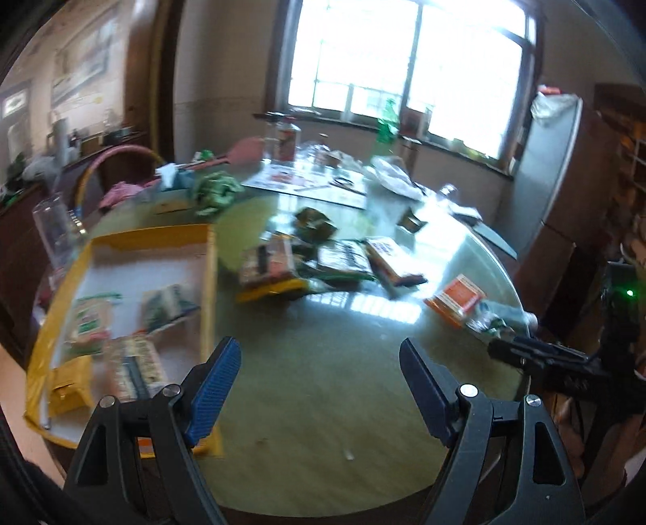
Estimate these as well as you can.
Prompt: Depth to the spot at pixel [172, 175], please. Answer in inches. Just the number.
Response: 17.6

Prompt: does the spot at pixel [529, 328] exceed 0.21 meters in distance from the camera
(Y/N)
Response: Y

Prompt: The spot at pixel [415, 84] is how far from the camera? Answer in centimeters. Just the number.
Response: 123.1

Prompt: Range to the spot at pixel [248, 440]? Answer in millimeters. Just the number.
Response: 197

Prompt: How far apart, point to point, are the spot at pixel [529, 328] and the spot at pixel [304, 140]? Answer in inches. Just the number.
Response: 64.9

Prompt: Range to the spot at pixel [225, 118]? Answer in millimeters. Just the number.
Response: 1489

